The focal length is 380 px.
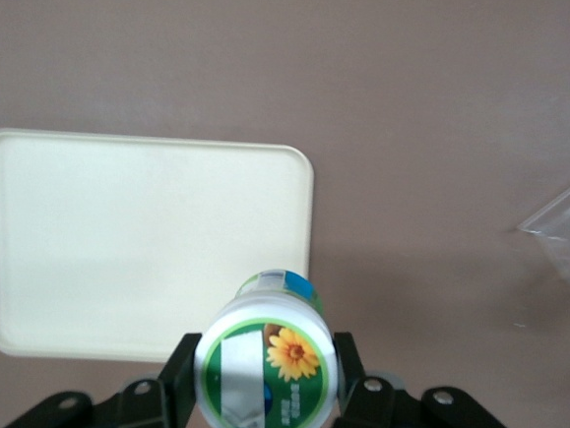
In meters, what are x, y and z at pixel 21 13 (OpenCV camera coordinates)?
(-0.298, -0.227, 0.432)

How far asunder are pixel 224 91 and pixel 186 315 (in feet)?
0.90

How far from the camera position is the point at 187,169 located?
44.9 cm

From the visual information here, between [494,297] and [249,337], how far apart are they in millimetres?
431

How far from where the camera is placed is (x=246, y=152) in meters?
0.45

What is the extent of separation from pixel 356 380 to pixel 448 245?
1.290 feet

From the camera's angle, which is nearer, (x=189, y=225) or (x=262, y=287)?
(x=262, y=287)

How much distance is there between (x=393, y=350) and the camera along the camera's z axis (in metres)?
0.47

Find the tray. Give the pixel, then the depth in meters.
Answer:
(142, 240), 0.458 meters

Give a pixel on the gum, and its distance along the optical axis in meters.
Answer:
(267, 374), 0.139 meters

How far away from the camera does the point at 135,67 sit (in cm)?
43.8

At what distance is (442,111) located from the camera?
44.1 centimetres

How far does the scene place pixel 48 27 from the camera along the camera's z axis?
43.4 centimetres

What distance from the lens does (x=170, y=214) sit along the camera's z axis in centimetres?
45.5

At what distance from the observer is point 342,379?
0.395 ft

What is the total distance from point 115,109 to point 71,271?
0.20 meters

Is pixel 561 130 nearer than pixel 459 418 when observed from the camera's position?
No

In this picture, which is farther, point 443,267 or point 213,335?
point 443,267

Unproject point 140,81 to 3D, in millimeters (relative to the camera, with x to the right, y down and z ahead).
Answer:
(-167, -153, 439)
